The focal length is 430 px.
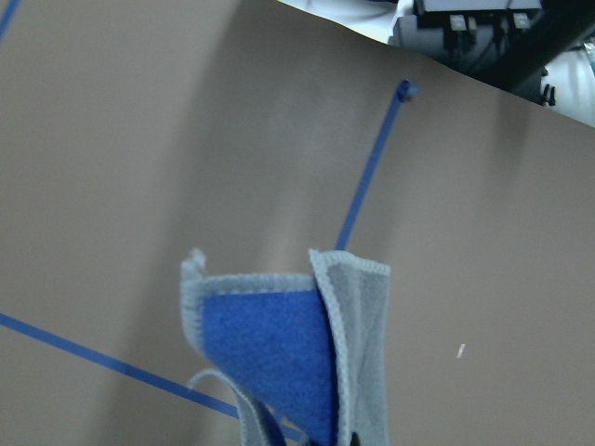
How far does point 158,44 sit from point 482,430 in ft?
1.649

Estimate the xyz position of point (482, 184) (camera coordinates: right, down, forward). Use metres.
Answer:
(0.188, -0.038, 0.439)

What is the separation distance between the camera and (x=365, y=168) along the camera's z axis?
0.436 m

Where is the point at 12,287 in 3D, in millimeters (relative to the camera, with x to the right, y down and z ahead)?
(-274, 63, 411)

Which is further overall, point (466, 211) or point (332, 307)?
point (466, 211)

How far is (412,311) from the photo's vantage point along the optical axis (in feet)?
1.391

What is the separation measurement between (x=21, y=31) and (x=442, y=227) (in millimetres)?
472

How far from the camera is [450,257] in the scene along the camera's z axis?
431 millimetres

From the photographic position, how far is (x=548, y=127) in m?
0.447

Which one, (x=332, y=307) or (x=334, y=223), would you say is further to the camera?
(x=334, y=223)

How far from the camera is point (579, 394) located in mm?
422

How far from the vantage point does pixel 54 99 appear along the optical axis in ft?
1.414

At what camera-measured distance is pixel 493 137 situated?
0.444 meters

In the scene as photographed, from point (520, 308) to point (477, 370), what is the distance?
0.075 meters

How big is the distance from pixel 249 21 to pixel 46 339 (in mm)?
374

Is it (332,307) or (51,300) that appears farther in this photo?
(51,300)

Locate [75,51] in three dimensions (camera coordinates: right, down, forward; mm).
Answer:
(-227, -173, 437)

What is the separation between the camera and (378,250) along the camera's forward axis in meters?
0.429

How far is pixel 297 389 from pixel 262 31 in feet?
1.349

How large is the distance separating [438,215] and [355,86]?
15.7 centimetres

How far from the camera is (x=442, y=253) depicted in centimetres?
43.1
